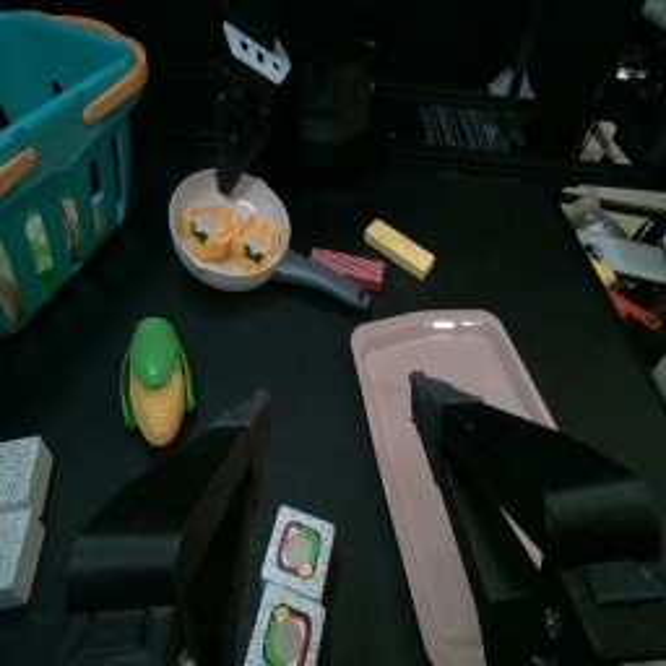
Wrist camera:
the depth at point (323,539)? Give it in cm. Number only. 24.3
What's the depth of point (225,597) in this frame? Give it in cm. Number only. 7.9
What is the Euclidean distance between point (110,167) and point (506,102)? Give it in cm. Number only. 54.6
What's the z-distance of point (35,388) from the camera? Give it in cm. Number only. 32.0
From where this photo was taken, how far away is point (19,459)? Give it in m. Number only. 0.264
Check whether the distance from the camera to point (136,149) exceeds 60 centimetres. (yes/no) no
